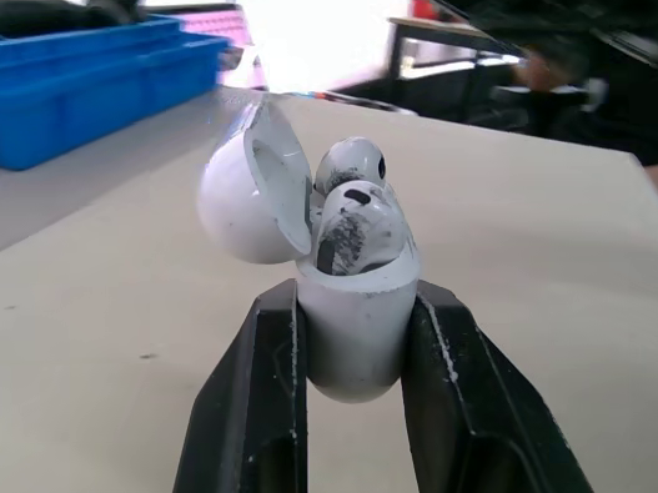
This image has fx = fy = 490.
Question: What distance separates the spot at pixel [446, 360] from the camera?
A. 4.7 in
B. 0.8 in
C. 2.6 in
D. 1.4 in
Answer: C.

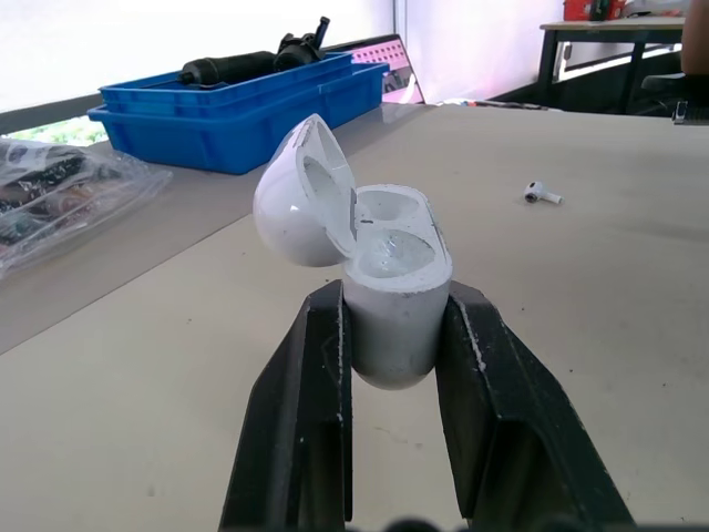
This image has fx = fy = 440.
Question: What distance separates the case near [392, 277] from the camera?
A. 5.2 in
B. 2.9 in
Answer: B.

